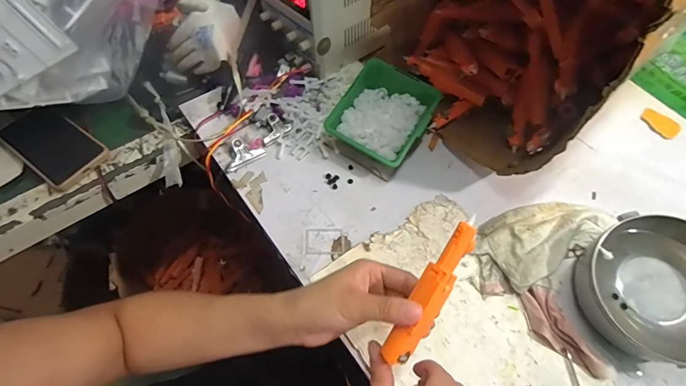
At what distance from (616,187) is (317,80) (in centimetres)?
43.3

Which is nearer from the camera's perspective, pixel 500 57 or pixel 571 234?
pixel 571 234

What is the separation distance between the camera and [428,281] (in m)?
0.294

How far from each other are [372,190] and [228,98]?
236 millimetres

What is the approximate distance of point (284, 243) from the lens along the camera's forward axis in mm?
451

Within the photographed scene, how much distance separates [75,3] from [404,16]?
40.3 centimetres

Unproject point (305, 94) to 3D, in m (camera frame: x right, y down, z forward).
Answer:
(-0.052, -0.138, 0.536)

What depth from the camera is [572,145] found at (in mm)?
543

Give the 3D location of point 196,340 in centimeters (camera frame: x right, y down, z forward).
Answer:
(-13.1, 13.2, 34.4)

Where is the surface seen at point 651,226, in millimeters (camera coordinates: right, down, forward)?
(328, 36, 408)

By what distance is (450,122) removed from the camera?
0.542 metres

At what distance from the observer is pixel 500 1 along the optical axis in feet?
1.667

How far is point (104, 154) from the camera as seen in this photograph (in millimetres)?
505

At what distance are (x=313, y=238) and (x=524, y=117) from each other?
318mm

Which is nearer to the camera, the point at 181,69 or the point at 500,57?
the point at 500,57

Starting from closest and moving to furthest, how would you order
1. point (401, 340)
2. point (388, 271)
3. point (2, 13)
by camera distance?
point (401, 340) → point (388, 271) → point (2, 13)

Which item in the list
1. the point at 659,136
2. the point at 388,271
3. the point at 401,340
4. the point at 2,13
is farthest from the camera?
the point at 659,136

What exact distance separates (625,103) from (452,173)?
0.991ft

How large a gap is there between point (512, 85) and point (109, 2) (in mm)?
539

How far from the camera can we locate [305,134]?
51.9 cm

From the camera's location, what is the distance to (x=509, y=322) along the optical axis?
42.4cm

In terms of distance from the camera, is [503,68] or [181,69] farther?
[181,69]

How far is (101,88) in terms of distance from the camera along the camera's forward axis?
1.666 ft
